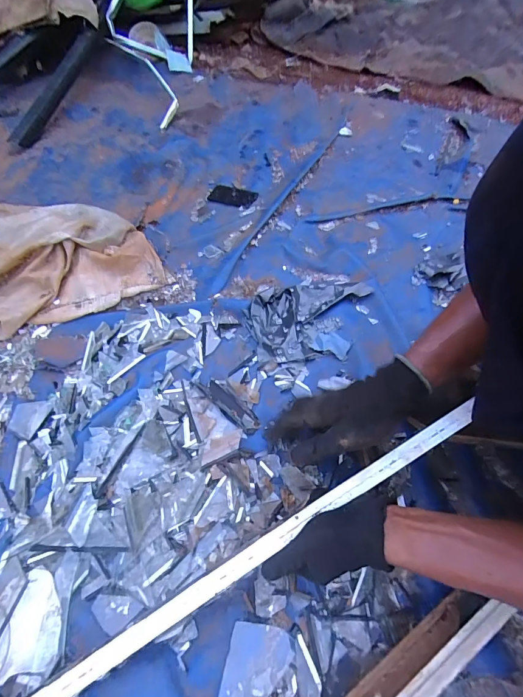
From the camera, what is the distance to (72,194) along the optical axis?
2.611 ft

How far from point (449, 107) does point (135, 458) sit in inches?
43.03

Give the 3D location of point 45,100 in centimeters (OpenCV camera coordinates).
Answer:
(-55.5, -63.5, 90.4)

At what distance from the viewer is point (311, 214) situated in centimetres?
73.2

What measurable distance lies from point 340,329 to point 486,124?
29.58 inches

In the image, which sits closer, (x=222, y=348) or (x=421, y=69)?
(x=222, y=348)

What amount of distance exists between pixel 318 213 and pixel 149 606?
0.70 m

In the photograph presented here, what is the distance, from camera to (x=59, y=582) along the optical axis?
1.281 ft

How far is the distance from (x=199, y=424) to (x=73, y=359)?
237 mm

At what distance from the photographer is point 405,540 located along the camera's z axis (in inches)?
12.84

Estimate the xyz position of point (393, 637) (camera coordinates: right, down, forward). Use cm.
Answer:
(13.4, 29.6, 37.2)

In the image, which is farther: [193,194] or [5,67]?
[5,67]

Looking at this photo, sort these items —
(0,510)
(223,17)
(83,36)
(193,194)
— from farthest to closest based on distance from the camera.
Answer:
1. (223,17)
2. (83,36)
3. (193,194)
4. (0,510)

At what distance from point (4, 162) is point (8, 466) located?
79.8 cm

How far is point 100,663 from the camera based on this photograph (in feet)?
1.08

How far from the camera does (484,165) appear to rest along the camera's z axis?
819 mm

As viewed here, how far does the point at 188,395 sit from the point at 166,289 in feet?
0.74

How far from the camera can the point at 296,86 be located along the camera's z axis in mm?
1026

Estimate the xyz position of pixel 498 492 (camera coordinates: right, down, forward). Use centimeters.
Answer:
(29.4, 17.9, 45.8)

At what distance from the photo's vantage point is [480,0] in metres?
1.36

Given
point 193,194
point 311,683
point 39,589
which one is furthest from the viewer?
point 193,194

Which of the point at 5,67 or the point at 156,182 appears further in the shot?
the point at 5,67

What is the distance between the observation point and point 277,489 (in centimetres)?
44.8
